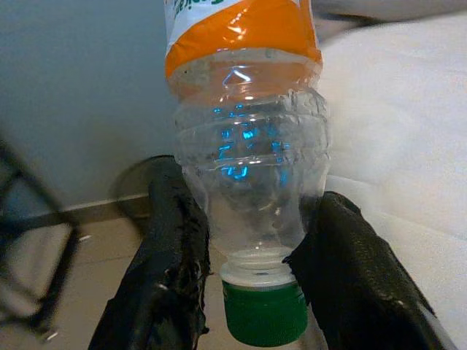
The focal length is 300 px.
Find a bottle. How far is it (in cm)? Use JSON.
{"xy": [250, 116], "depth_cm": 7.1}
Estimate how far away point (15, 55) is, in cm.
77.9
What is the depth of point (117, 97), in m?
0.812
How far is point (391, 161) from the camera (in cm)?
31.0
